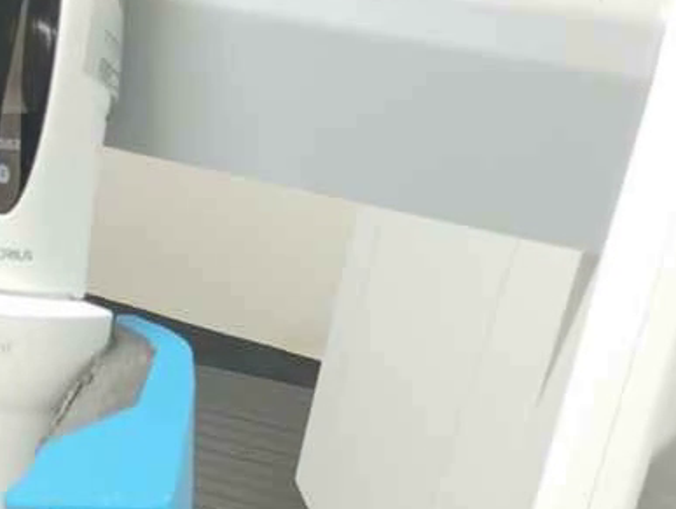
Find the depth of point [575, 25]. Report lengths in m. Digits only.
Answer:
0.168
Tell me whether point [537, 261] is closer to the camera than point [367, 310].
Answer:
yes
Which of these two is further from the camera: point [6, 25], point [566, 198]?
Answer:
point [566, 198]
Hey, which is nearer the camera, point [198, 158] or point [131, 167]?
Answer:
point [198, 158]
Point [575, 25] to point [198, 158], how far in m? Digits only.
Answer:
0.090
Could you work out the distance between point [131, 167] and point [537, 261] in m? Digits only.
Answer:
0.778
